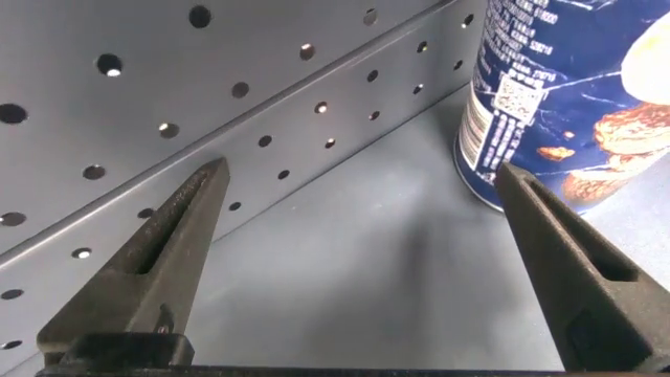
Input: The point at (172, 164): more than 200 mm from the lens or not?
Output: No
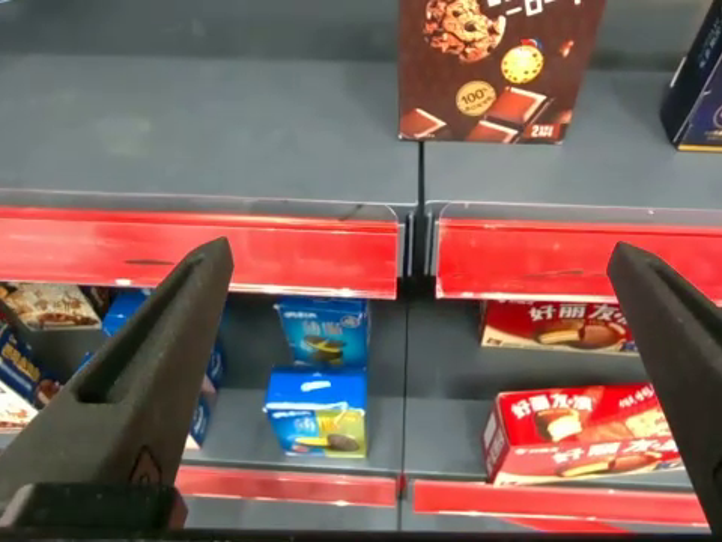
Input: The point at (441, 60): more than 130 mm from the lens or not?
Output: Yes
